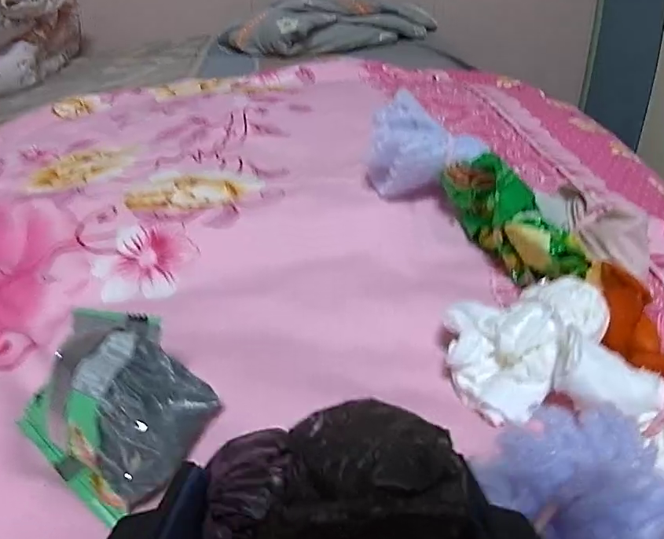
**Question:** Less than 280 cm from the camera: is that where the point at column 100, row 12 is?
**Answer:** Yes.

**Question:** how far away is the point at column 632, row 486 from the camera in this shot
(Unit: centimeters) Tell me briefly.
**Answer:** The distance between the lens and the point at column 632, row 486 is 8.5 cm.

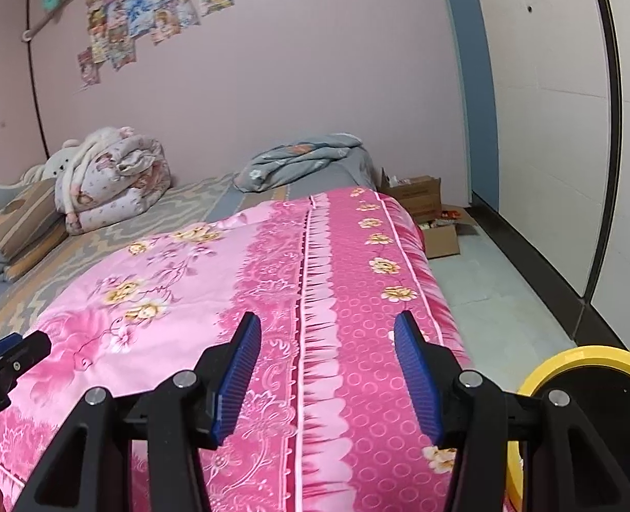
**Question:** Less than 60 cm from the camera: is that where the point at column 333, row 26 is?
**Answer:** No.

**Question:** how far away is the point at column 349, row 221 from the camera in this shot
(Unit: centimeters) Tell me briefly.
**Answer:** The distance between the lens and the point at column 349, row 221 is 69.5 cm.

